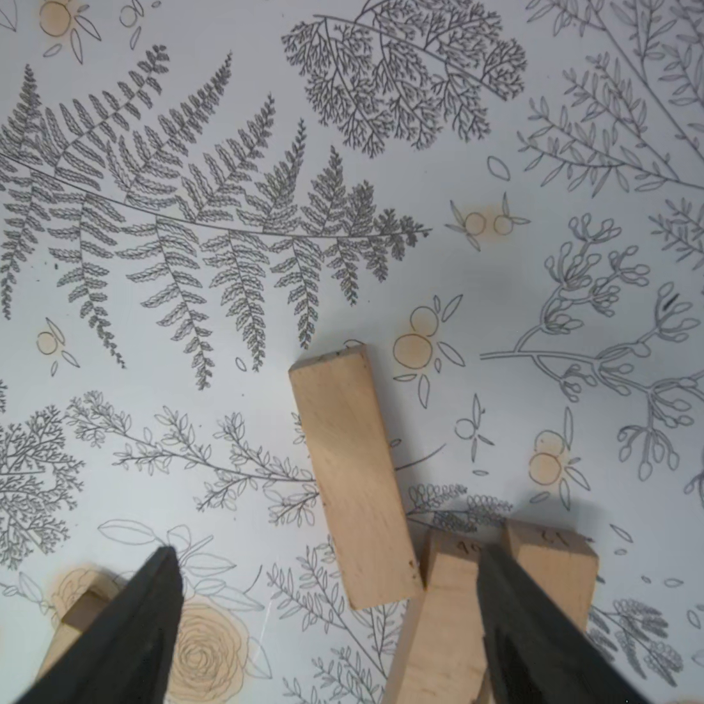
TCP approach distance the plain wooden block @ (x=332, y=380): 2.0 in
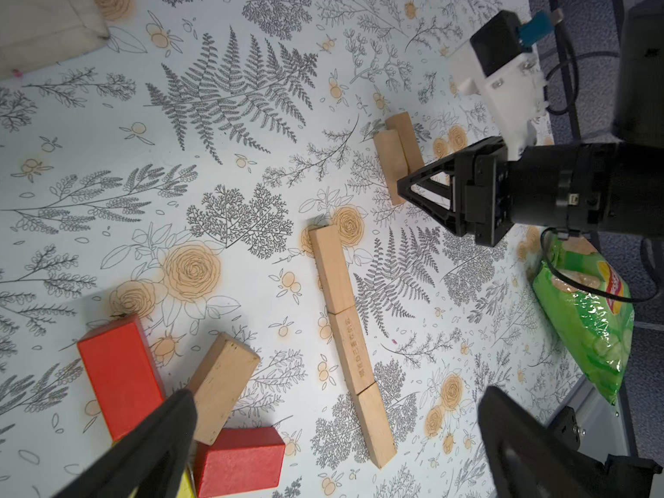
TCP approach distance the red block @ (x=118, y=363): 2.4 in
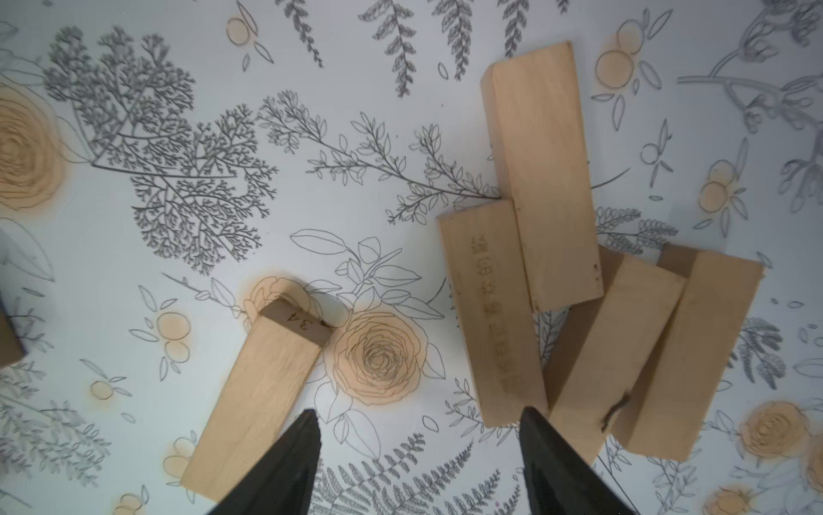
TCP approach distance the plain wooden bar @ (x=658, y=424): 0.4 in
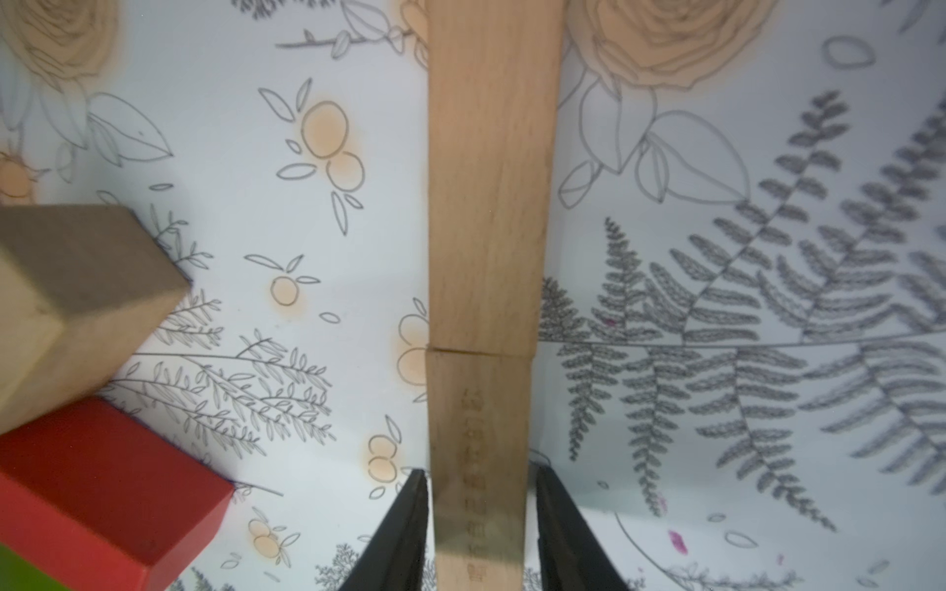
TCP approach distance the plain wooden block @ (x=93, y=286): 0.3 in
